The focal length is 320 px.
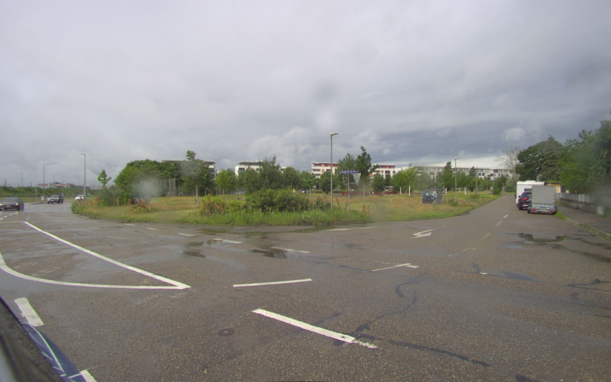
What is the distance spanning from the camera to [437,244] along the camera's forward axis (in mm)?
9803

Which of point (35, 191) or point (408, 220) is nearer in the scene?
point (408, 220)

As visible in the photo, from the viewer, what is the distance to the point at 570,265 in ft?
22.6

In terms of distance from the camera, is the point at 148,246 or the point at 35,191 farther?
the point at 35,191

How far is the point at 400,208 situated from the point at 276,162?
1508cm

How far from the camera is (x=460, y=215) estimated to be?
24528 mm

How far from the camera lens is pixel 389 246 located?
9.59 metres

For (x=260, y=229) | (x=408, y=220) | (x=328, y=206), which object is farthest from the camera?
(x=328, y=206)

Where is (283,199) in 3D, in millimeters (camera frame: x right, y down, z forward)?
(-1068, 561, 19434)

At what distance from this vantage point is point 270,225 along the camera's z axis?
57.5ft

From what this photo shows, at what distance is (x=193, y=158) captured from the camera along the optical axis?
3223 centimetres

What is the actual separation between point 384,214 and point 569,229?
1125 centimetres

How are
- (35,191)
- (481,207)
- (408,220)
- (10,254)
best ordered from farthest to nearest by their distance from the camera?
(35,191) → (481,207) → (408,220) → (10,254)

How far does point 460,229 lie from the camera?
1365 centimetres

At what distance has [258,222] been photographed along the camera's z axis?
696 inches

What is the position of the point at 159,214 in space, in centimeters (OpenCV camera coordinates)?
(-1148, 192, 2587)

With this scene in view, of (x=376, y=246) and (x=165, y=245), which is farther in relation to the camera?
(x=165, y=245)

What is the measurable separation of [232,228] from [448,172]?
232 ft

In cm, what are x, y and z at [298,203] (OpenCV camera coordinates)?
(-14, 80, 1961)

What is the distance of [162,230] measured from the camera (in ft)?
51.0

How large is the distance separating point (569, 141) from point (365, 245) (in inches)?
1129

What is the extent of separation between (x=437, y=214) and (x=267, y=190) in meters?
13.6

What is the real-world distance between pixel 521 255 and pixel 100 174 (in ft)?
191
